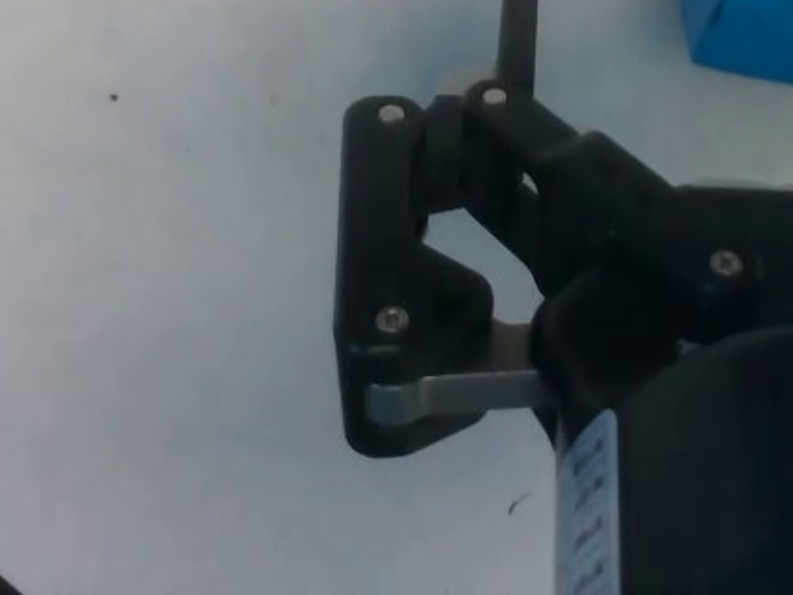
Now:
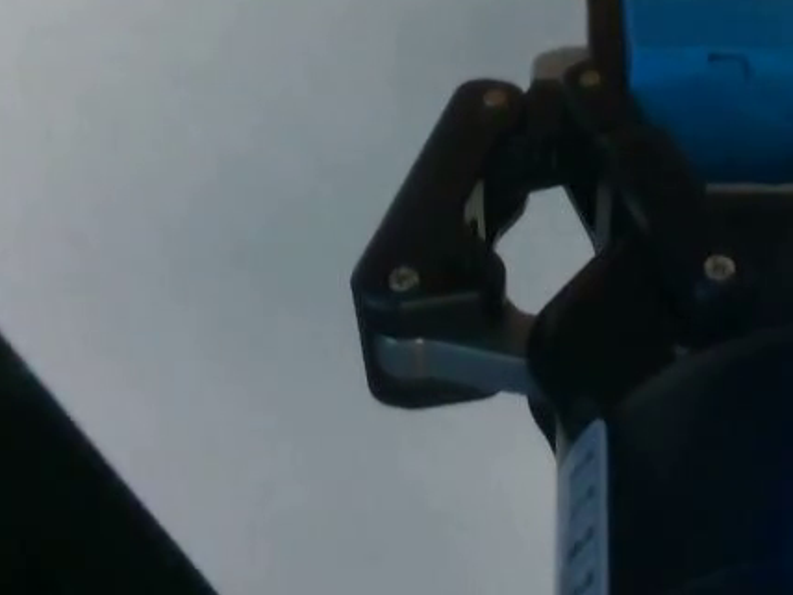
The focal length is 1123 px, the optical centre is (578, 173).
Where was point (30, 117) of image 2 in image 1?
out of view
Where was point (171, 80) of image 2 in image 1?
out of view
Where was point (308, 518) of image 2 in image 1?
[124, 497]
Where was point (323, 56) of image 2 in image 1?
out of view
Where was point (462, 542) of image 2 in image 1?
[345, 526]
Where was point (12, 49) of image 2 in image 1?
out of view
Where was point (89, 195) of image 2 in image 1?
out of view
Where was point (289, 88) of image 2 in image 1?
out of view
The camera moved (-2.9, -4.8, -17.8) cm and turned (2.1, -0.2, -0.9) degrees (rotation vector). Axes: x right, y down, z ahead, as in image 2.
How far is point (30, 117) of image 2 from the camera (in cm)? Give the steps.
In image 1: out of view, so can't triangulate
Depth by eye ≈ 44.4 cm
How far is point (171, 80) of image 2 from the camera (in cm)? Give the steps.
In image 1: out of view, so can't triangulate
Depth by eye ≈ 43.2 cm
